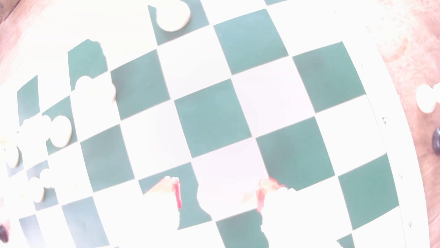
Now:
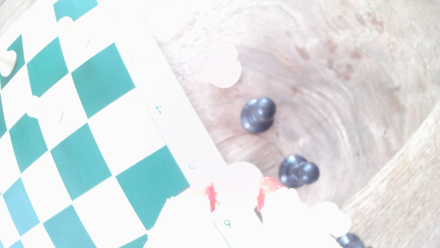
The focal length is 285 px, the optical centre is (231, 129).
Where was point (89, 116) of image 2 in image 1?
[316, 111]
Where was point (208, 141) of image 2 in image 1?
[413, 155]
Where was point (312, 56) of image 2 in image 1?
out of view
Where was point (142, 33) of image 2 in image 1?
[368, 43]
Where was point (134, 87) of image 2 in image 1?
[364, 93]
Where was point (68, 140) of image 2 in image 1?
[286, 130]
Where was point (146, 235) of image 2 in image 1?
[350, 234]
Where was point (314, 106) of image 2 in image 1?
out of view
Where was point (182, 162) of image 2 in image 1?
[394, 169]
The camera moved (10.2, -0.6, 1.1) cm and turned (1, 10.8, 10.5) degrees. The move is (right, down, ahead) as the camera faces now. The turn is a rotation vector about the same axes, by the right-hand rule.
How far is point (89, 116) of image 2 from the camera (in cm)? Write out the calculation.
Match in image 1: (316, 111)
Lens distortion: too large to triangulate
Depth: about 15.2 cm
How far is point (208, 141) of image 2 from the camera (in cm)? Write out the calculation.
Match in image 1: (413, 155)
Lens distortion: too large to triangulate
Depth: about 15.4 cm
